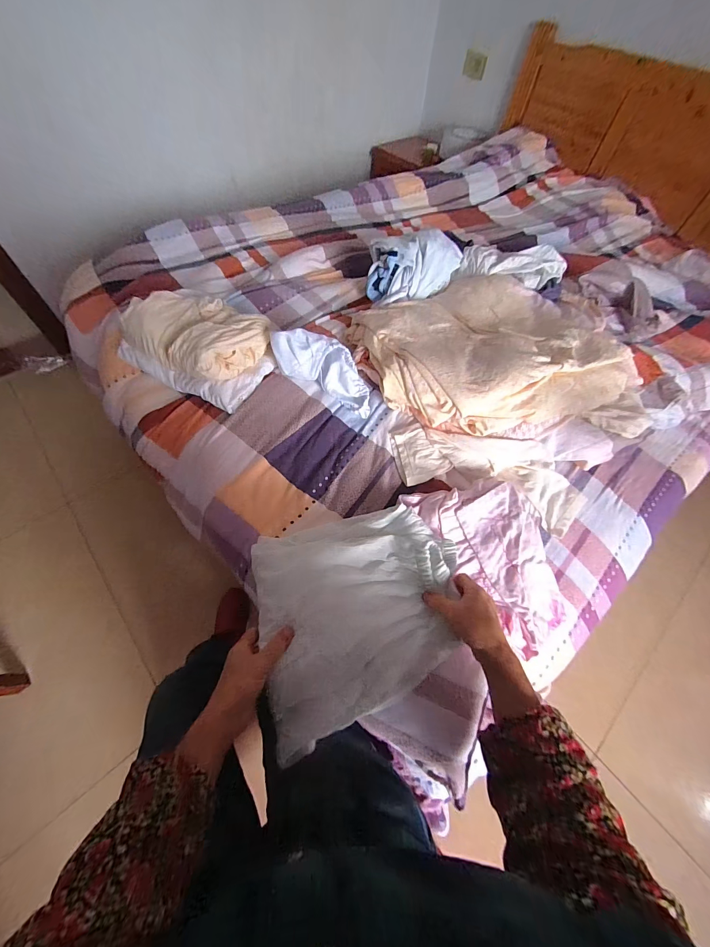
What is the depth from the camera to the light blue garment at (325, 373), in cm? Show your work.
Opposite edges: (270, 337), (369, 391)
Real span across the view: about 23.7 cm
Apparent span = sqrt((369 - 270)^2 + (391 - 337)^2) = 113 px
Focal length: about 330 px
Distance = focal length * real span / apparent span = 330 * 23.7 / 113 = 69.2 cm
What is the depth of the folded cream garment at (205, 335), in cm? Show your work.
Opposite edges: (121, 314), (264, 357)
Real span across the view: about 31.5 cm
Apparent span = sqrt((264 - 121)^2 + (357 - 314)^2) = 149 px
Distance = focal length * real span / apparent span = 330 * 31.5 / 149 = 69.8 cm
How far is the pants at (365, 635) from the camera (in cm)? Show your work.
Opposite edges: (296, 530), (296, 762)
Real span across the view: about 32.5 cm
Apparent span = 762 - 530 = 232 px
Distance = focal length * real span / apparent span = 330 * 32.5 / 232 = 46.2 cm
